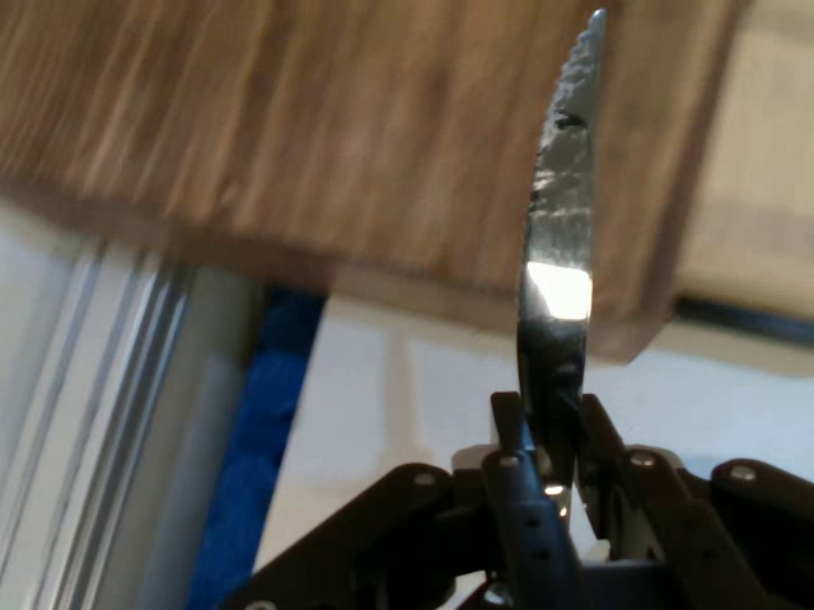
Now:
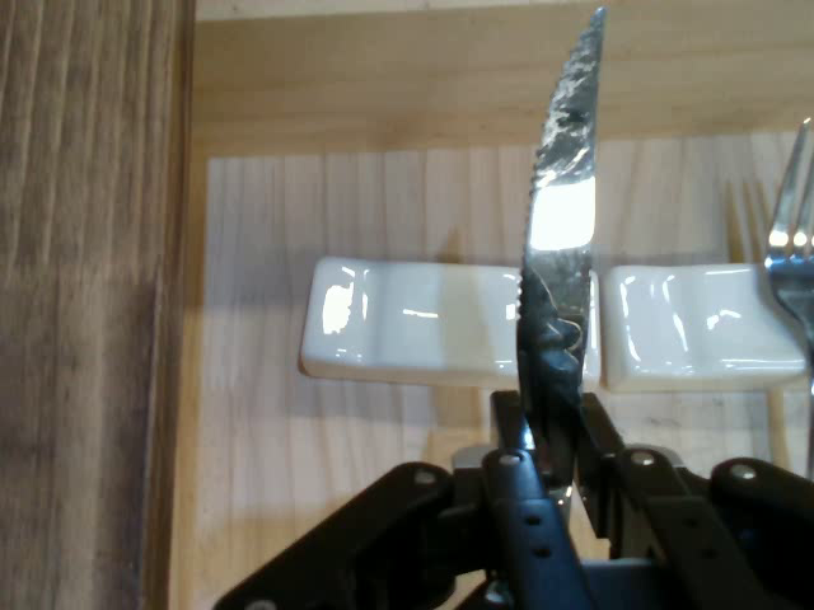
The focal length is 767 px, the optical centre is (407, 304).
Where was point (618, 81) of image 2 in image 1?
out of view
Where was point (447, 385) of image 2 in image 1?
out of view
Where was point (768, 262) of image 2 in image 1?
out of view
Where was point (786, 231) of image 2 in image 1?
out of view
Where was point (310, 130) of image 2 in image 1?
out of view
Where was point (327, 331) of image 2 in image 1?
out of view
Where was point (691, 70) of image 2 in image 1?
out of view
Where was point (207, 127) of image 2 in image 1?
out of view
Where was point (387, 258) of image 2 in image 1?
out of view
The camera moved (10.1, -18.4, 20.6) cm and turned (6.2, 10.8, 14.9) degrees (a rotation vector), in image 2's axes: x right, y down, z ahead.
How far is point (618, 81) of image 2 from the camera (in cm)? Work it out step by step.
Match in image 1: out of view, so can't triangulate
Estimated depth ≈ 26.6 cm
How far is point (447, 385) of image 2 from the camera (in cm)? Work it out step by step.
Match in image 1: out of view, so can't triangulate
Estimated depth ≈ 28.1 cm
